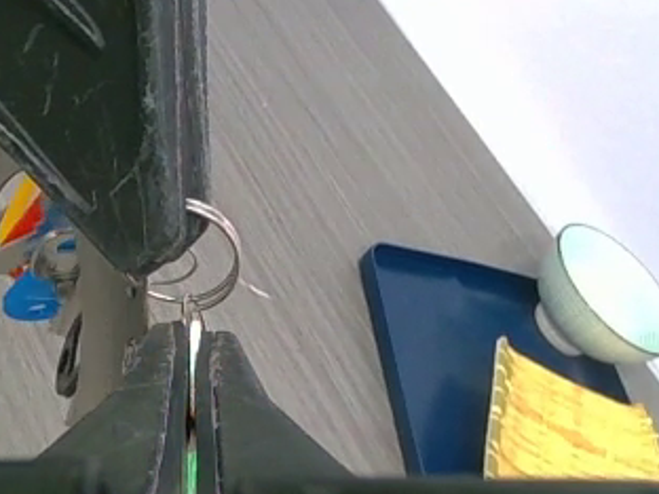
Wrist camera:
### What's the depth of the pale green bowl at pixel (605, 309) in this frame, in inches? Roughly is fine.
24 in.

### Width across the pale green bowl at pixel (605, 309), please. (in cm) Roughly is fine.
10 cm.

